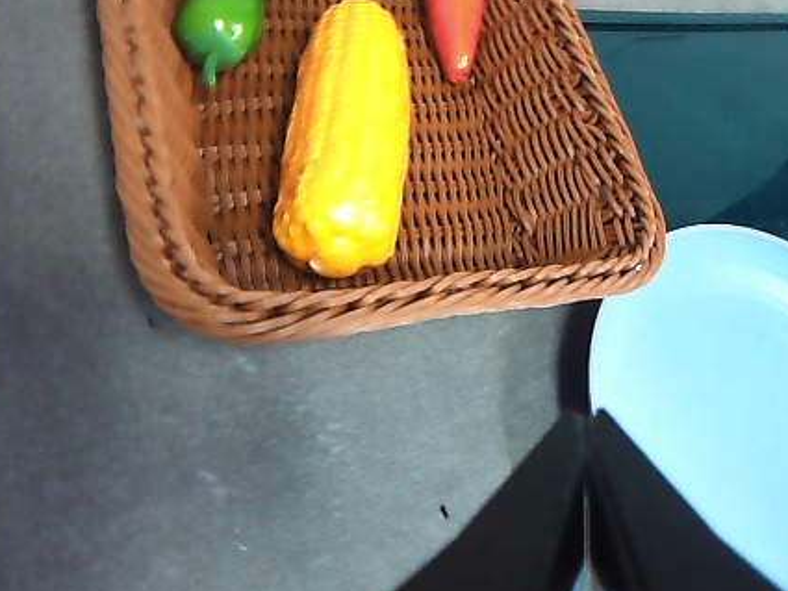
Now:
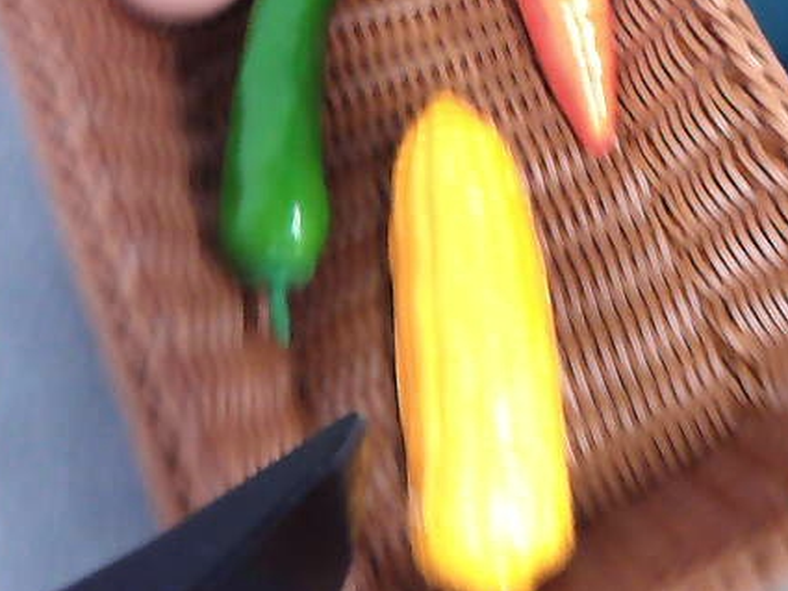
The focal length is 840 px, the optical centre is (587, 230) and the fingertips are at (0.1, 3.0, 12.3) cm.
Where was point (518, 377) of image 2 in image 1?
[384, 133]
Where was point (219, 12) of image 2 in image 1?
out of view
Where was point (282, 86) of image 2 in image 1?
out of view
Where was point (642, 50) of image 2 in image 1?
[500, 28]
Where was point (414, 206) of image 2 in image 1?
[331, 36]
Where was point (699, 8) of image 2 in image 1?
out of view
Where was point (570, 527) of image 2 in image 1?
[393, 241]
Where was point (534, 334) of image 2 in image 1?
[400, 117]
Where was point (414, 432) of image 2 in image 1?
[299, 149]
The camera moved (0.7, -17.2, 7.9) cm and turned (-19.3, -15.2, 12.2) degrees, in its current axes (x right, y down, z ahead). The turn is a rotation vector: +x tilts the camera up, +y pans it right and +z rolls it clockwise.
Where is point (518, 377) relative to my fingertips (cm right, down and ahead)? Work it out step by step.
Match in image 1: (384, 133)
Lens distortion: small
Corrected for the turn = (384, 133) rotated by (19.3, 15.2, -12.2) degrees = (555, -142)
Shift in y = -142 - 377 = -519 px
Pixels from centre = -142 - 230 = -372 px
Depth = (focal length * move down - pixels from centre * move ahead) / shift = (840 * (-17.2) - (-372) * 7.9) / (-519) = (-14448 - (-2938.8)) / (-519) = -11509.2 / (-519) = 22.2 cm
Right of the camera = (x - centre x) * depth / focal length = (518 - 587) * 22.2 / 840 = -1.8 cm
Down from the camera = (y - centre y) * depth / focal length = (377 - 230) * 22.2 / 840 = 3.9 cm
From the fingertips = (right, down, depth) - fingertips = (-1.8, 3.9, 22.2) - (0.1, 3.0, 12.3) = (-1.9, 0.9, 9.9) cm
Is that point where the fingertips would close? no
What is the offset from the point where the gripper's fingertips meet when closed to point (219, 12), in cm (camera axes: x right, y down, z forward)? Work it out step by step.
Match in image 1: out of view, so can't triangulate
Estimated depth ~ 28.0 cm
Right of the camera ~ -12.1 cm
Down from the camera ~ -7.3 cm
From the fingertips = (right, down, depth) - fingertips = (-12.1, -7.3, 28.0) - (0.1, 3.0, 12.3) = (-12.2, -10.3, 15.7) cm
Is that point where the fingertips would close? no
